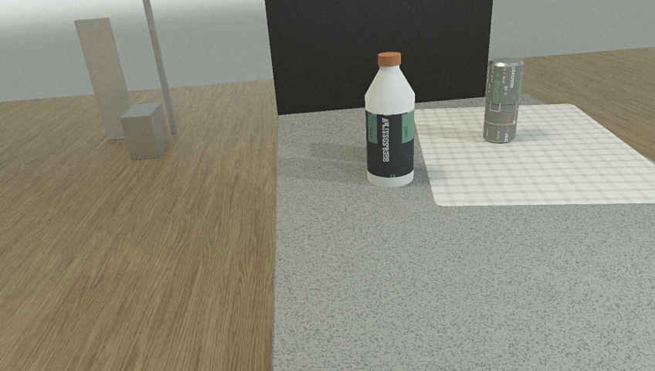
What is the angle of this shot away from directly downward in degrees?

64 degrees

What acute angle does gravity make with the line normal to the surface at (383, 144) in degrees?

90 degrees

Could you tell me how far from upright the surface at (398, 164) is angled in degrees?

0 degrees

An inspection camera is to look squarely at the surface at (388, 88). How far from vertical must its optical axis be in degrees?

59 degrees

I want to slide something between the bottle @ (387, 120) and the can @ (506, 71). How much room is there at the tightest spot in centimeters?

18 cm

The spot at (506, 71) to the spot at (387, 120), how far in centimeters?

25 cm

